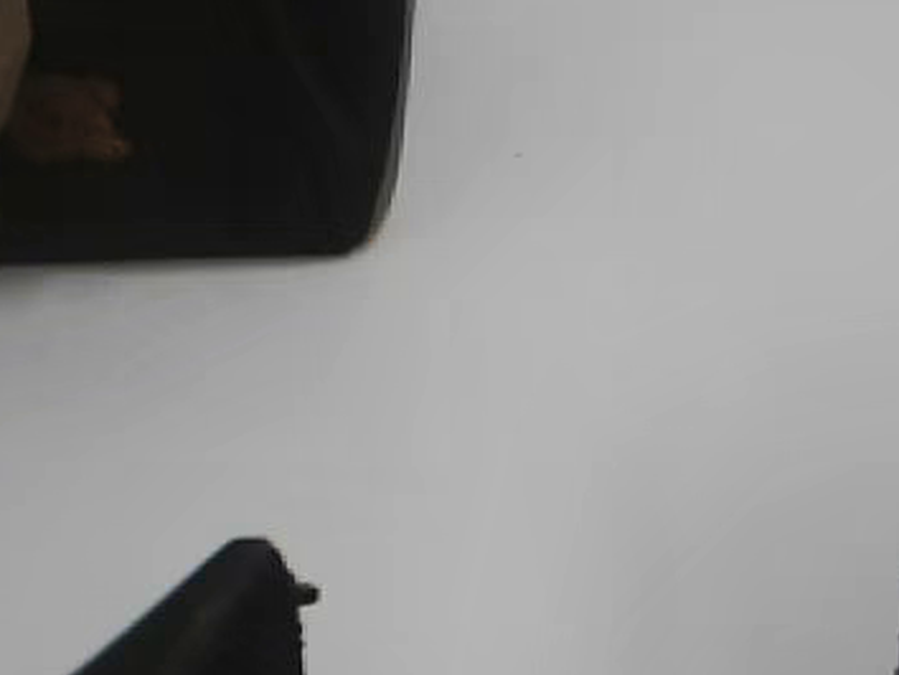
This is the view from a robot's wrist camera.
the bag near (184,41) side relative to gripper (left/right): left
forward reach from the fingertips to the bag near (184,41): 11 in
